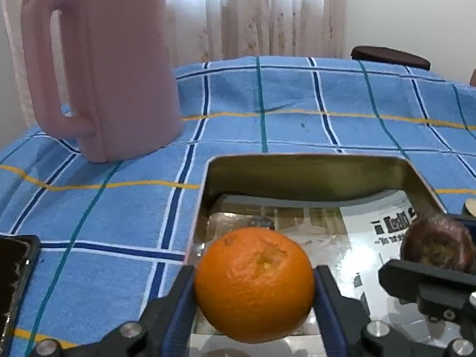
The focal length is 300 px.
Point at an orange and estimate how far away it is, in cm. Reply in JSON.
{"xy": [256, 289], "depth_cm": 9.4}
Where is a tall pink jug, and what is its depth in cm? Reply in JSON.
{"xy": [108, 61], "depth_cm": 24.3}
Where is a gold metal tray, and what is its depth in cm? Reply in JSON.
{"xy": [307, 163], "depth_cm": 20.8}
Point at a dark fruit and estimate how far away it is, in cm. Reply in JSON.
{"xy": [439, 243], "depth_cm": 11.2}
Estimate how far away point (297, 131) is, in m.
0.34
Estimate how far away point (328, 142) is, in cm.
31.6
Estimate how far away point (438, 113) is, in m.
0.36
